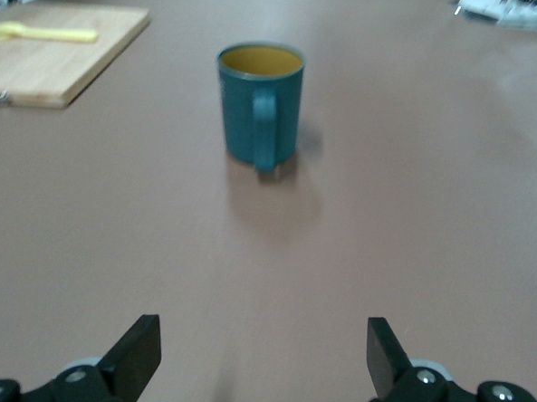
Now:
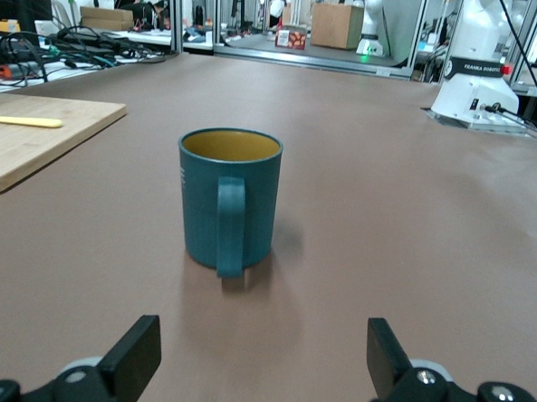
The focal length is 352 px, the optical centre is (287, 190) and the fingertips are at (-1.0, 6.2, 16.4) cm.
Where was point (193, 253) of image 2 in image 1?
[233, 152]
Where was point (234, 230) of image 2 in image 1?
[267, 135]
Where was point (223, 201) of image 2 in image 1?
[257, 113]
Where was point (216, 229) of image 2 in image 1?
[253, 135]
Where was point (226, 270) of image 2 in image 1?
[262, 164]
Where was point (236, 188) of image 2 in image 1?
[268, 101]
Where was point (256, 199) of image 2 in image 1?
[284, 109]
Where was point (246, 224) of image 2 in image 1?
[276, 129]
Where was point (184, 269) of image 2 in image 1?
[227, 166]
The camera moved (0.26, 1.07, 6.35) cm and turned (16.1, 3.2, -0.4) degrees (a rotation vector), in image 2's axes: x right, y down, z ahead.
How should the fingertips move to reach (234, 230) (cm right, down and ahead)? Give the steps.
Same point in image 1: (267, 135)
Lens distortion: small, but the shift is too small to rely on once the turn is undone
Depth by eye: about 23.9 cm
Right of the camera = (x - centre x) * depth / focal length = (234 - 287) * 23.9 / 352 = -3.6 cm
Down from the camera = (y - centre y) * depth / focal length = (230 - 190) * 23.9 / 352 = 2.7 cm
From the fingertips = (right, down, depth) - fingertips = (-3.6, 2.7, 23.9) - (-1.0, 6.2, 16.4) = (-2.6, -3.5, 7.5) cm
Between the fingers? no
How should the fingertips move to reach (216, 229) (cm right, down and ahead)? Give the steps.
Same point in image 1: (253, 135)
Lens distortion: small
With the camera's turn undone = (253, 135) rotated by (-16.1, -3.2, 0.4) degrees = (233, 234)
Parallax in x = 233 - 216 = 17 px
Pixels from centre = 233 - 287 = -54 px
Depth = (focal length * move right - pixels from centre * move ahead) / parallax = (352 * 0.26 - (-54) * 6.35) / 17 = (91.52 - (-342.9)) / 17 = 434.42 / 17 = 25.6 cm
Right of the camera = (x - centre x) * depth / focal length = (216 - 287) * 25.6 / 352 = -5.2 cm
Down from the camera = (y - centre y) * depth / focal length = (229 - 190) * 25.6 / 352 = 2.8 cm
From the fingertips = (right, down, depth) - fingertips = (-5.2, 2.8, 25.6) - (-1.0, 6.2, 16.4) = (-4.2, -3.4, 9.2) cm
Between the fingers? no
